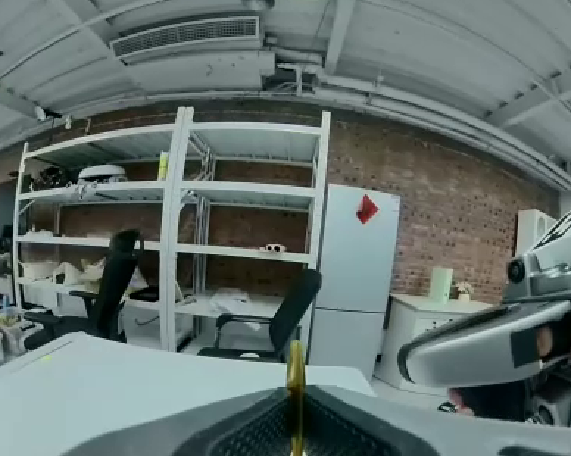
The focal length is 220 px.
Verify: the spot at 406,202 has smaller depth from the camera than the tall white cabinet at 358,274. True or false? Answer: False
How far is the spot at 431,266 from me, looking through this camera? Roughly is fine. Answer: 212 centimetres
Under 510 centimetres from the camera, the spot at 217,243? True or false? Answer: True
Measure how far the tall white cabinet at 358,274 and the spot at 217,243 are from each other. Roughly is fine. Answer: 133 centimetres
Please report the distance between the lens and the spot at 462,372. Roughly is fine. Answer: 8 centimetres
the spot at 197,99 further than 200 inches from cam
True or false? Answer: False
